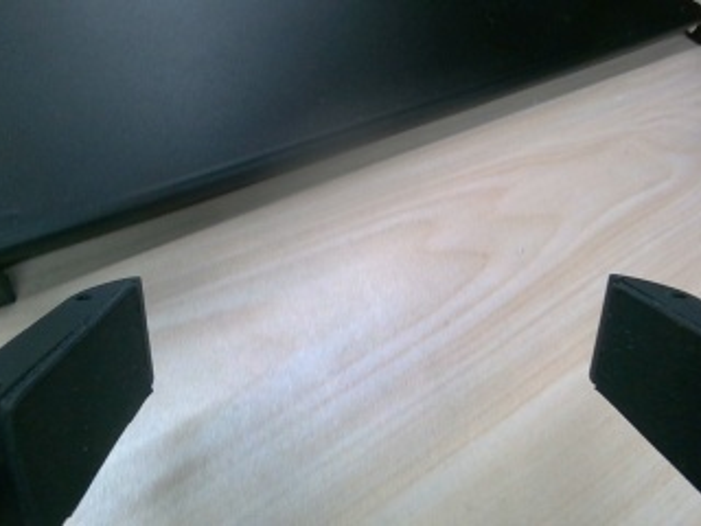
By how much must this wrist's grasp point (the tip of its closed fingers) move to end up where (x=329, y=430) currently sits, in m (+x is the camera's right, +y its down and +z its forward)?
(-0.009, 0.039, 0.018)

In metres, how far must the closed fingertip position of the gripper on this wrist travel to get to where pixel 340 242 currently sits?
0.06

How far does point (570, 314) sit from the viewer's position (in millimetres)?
170

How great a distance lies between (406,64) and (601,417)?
0.15 m

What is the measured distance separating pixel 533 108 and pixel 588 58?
44 mm

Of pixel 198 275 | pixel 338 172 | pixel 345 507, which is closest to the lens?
pixel 345 507

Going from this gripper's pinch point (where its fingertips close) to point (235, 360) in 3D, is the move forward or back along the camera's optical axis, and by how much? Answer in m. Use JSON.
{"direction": "forward", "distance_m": 0.023}

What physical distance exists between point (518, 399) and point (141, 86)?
16.5 centimetres

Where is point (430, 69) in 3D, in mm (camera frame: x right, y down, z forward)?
(35, -85, 211)

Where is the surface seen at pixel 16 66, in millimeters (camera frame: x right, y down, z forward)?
(-115, -68, 157)

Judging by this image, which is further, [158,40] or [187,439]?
[158,40]

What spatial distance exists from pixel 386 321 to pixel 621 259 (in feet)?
0.34

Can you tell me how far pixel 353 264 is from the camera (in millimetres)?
164

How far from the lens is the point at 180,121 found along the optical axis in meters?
0.16

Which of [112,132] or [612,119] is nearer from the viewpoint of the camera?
[112,132]

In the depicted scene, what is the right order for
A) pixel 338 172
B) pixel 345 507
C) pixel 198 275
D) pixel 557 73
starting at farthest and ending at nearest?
pixel 557 73 → pixel 338 172 → pixel 198 275 → pixel 345 507

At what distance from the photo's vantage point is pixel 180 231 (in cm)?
15.8

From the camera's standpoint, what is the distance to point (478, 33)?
0.23 meters

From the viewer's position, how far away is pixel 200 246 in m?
0.16

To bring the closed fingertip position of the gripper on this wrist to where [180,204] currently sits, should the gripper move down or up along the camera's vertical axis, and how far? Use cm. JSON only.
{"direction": "up", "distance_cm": 2.7}

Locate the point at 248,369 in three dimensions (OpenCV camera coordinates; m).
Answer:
(-0.030, 0.031, 0.136)

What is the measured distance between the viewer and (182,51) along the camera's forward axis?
0.585ft

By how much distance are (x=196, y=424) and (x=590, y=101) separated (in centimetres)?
24.3

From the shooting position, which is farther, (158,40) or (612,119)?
(612,119)

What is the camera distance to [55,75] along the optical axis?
0.521ft

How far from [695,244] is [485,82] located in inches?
4.38

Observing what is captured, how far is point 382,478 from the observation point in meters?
0.13
